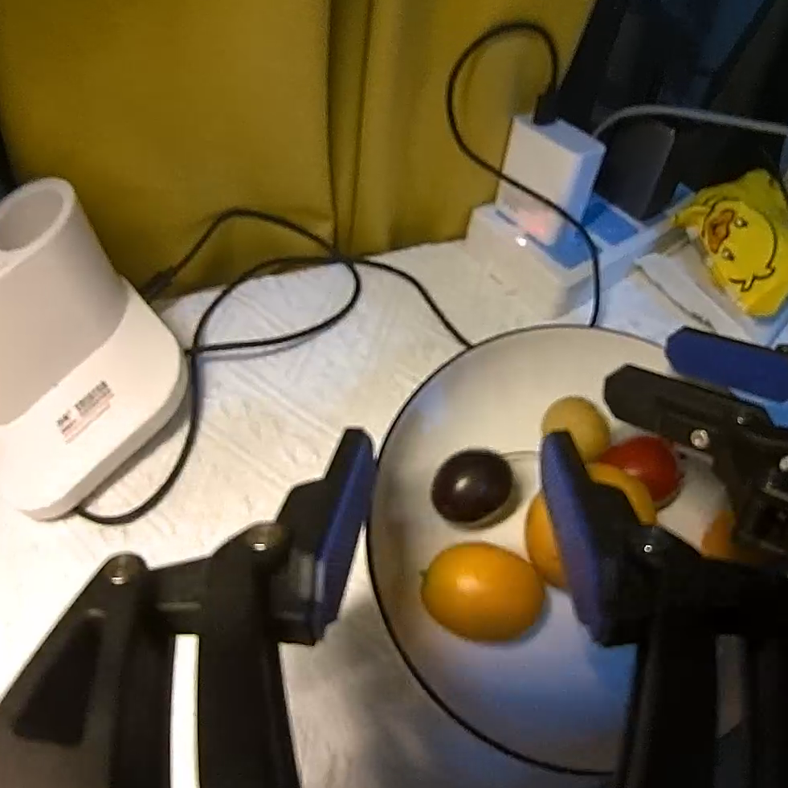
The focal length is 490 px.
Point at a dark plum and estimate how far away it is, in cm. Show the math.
Position in the image: (471, 488)
Endpoints: (431, 501), (514, 474)
Apparent size = √((514 − 431)² + (501 − 474)²) = 87 px
Physical size ≈ 2.8 cm
Depth = focal length × physical size ÷ apparent size = 490 × 2.8 ÷ 87 = 15.8 cm
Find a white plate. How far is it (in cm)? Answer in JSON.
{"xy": [425, 655], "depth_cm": 11.6}
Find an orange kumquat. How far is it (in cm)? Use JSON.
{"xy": [483, 593], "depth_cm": 12.3}
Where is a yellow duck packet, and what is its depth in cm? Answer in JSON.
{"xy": [750, 254], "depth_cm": 24.9}
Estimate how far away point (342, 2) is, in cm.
15.9
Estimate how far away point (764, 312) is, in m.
0.250
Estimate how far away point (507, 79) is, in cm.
21.0
